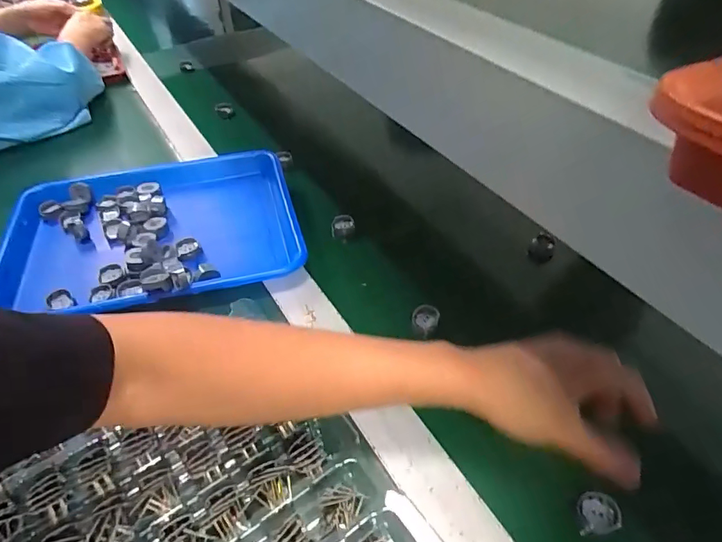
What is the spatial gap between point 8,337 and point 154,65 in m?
1.021

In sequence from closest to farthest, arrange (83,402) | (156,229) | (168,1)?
1. (83,402)
2. (156,229)
3. (168,1)

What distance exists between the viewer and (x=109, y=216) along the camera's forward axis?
0.582 meters

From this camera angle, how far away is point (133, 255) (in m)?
0.514

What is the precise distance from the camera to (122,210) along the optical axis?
1.937 ft

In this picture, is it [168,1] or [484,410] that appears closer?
[484,410]

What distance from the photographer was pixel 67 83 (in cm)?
73.3

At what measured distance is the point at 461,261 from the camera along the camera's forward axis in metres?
1.187

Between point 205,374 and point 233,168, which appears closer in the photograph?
point 205,374

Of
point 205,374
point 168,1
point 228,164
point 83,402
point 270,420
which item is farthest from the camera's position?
point 168,1

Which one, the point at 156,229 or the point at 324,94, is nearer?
the point at 156,229

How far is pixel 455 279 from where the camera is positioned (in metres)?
1.186

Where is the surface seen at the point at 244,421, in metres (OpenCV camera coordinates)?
(-0.080, 0.104, 0.324)

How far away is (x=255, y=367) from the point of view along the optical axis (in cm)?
30.9

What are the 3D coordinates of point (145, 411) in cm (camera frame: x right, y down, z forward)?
(-13.8, 9.0, 29.8)

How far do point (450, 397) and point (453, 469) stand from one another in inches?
3.25

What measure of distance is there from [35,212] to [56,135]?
0.781 feet

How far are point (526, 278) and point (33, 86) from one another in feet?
3.407

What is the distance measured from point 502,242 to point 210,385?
0.970 meters

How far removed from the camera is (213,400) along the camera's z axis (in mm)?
303

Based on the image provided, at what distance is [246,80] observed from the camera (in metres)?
1.217

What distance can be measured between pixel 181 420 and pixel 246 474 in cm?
7.9

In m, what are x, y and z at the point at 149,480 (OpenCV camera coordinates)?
(-0.159, 0.157, 0.349)
